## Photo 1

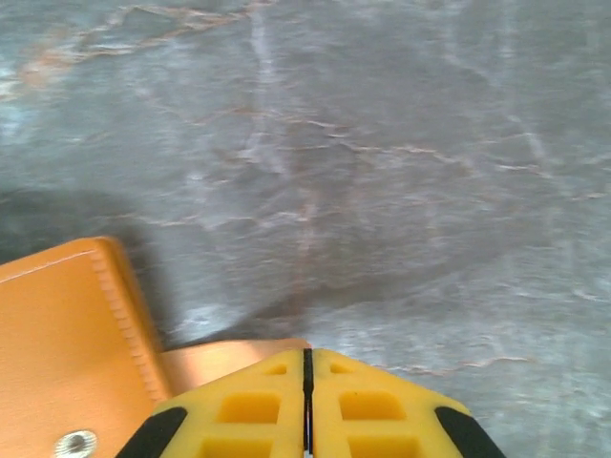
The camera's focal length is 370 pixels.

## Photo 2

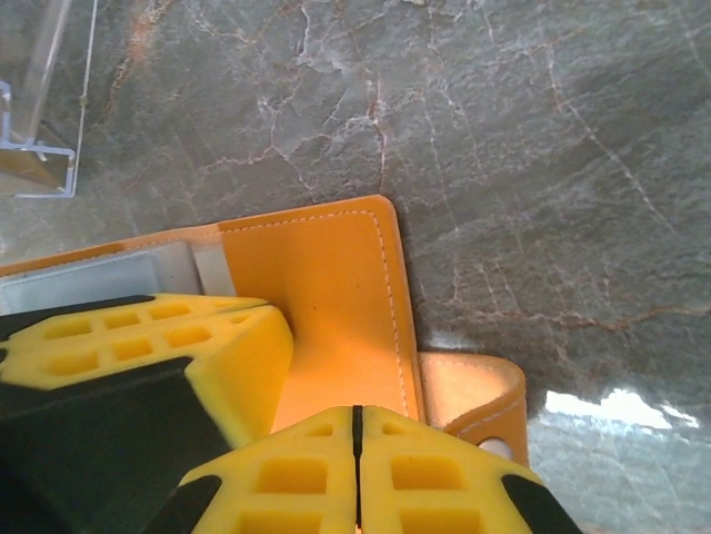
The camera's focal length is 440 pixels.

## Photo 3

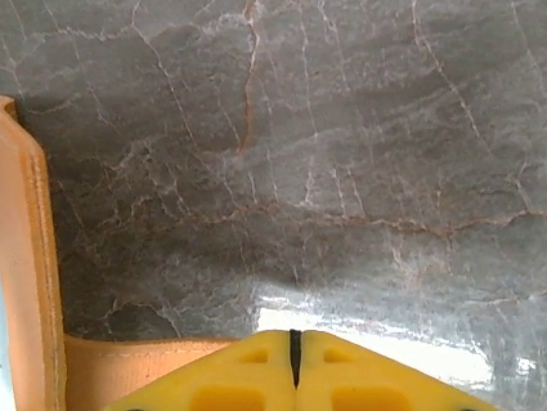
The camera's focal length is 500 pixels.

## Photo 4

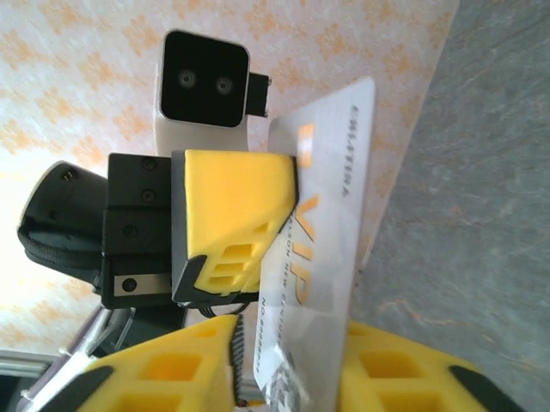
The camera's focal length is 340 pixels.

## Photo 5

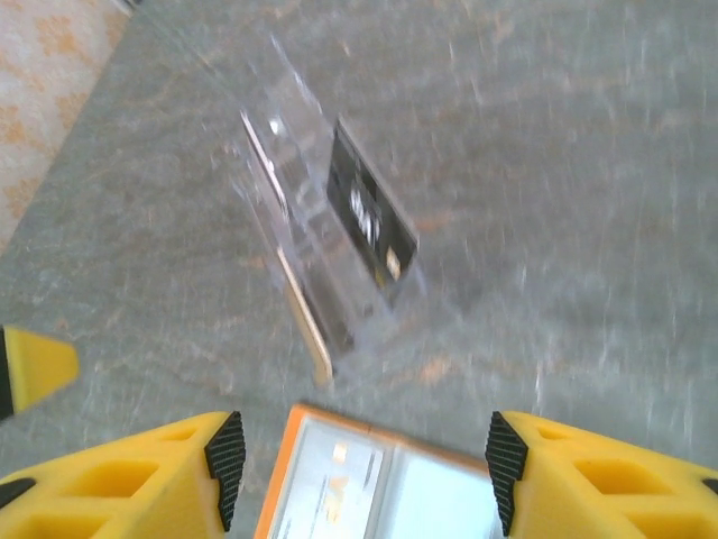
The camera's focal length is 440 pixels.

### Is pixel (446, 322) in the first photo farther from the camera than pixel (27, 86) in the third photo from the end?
nope

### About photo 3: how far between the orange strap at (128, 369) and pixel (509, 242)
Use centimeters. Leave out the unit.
10.9

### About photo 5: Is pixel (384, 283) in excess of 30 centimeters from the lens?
nope

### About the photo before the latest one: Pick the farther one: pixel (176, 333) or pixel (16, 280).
pixel (16, 280)

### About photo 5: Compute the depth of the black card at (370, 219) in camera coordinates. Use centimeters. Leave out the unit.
21.6

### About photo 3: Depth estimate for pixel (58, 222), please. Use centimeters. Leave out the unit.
15.2

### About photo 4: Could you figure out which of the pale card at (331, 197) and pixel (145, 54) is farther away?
pixel (145, 54)

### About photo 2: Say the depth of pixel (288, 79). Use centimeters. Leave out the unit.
11.1

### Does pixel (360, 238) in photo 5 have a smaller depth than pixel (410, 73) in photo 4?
yep

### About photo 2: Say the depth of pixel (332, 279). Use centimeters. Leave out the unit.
11.6

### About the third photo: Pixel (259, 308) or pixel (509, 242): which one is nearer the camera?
pixel (509, 242)

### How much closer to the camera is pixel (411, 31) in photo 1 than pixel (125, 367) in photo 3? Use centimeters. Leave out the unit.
4.6

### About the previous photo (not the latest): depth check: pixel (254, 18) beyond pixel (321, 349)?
yep

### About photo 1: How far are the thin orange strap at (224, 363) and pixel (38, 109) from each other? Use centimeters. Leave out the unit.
9.4

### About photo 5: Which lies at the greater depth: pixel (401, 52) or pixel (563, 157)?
pixel (401, 52)

